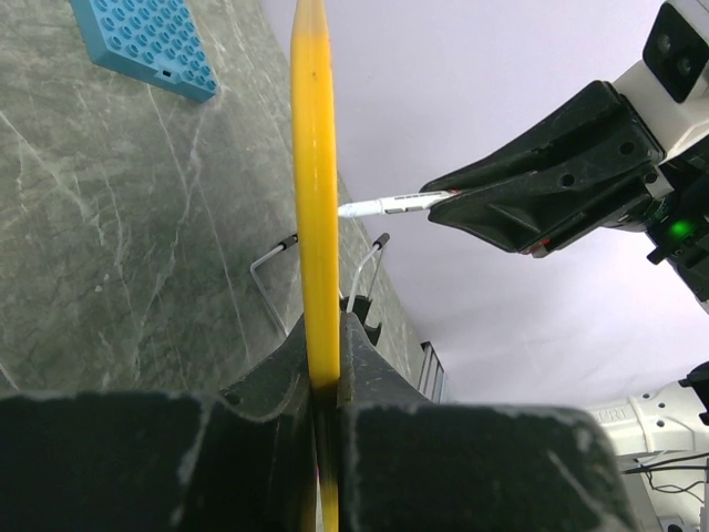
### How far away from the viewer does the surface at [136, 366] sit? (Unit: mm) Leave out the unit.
270

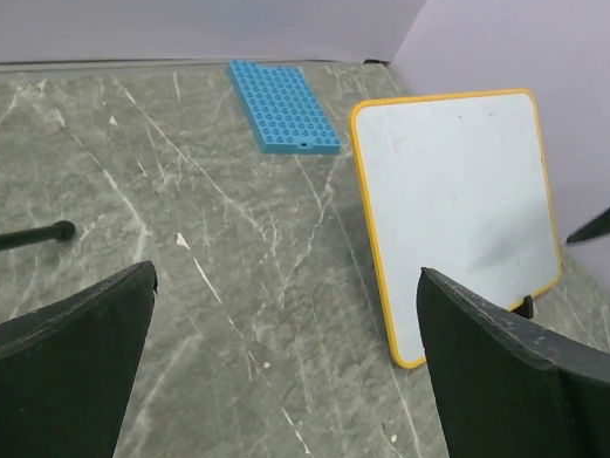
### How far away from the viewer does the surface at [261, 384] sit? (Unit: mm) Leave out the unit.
430

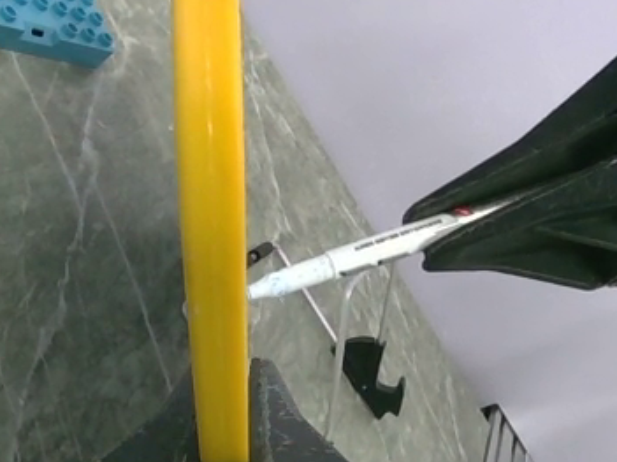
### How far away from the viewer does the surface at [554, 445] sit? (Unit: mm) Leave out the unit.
821

